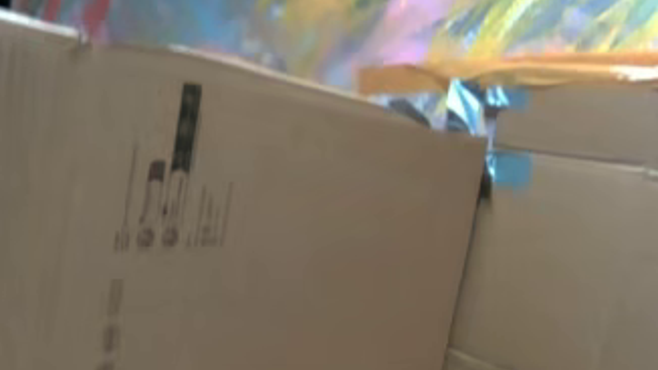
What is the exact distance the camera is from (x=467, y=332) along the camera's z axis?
37.42 inches

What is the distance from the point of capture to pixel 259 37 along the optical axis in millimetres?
1280

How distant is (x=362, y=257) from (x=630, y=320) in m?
0.359

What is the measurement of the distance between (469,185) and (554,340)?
0.775 feet

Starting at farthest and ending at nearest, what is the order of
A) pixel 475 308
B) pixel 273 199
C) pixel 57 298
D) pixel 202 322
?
pixel 475 308 → pixel 273 199 → pixel 202 322 → pixel 57 298

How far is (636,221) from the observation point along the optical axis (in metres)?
0.826

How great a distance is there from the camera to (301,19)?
47.83 inches

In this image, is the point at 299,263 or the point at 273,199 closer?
the point at 273,199

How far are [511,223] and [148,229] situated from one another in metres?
0.597

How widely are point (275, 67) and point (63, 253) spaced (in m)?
0.877

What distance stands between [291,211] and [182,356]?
0.547ft

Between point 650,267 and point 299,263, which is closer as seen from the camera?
point 299,263

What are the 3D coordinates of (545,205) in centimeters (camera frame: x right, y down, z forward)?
(29.0, 2.9, 90.0)

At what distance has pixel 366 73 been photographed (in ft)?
3.654

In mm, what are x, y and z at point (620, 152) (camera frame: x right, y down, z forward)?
(363, -38, 848)

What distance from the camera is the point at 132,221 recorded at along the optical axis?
0.458m

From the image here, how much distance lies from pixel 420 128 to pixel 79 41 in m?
0.461

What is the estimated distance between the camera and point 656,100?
830mm

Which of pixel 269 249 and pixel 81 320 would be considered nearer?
pixel 81 320

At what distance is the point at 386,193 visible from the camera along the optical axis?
2.440 feet

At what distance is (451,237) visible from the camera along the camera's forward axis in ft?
2.954

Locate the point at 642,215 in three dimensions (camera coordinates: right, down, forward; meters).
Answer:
(0.383, 0.039, 0.824)

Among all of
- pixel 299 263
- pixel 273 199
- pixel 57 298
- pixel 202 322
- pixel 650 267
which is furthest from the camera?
pixel 650 267
